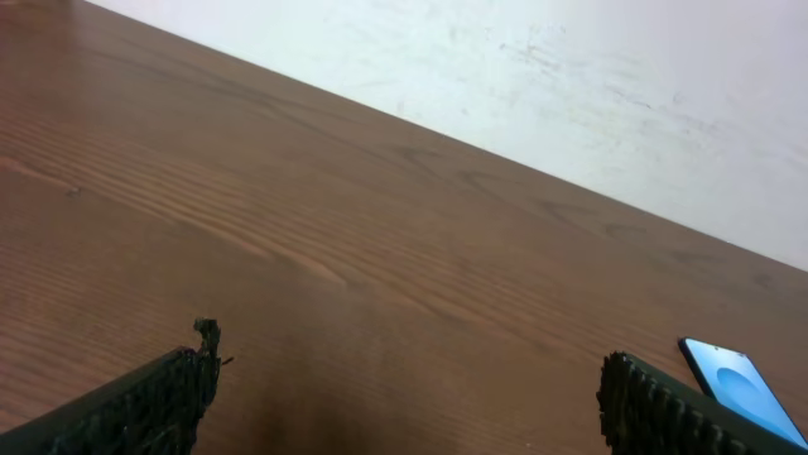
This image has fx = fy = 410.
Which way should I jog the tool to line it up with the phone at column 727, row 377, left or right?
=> right
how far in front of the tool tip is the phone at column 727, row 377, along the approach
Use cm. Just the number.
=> 19.6
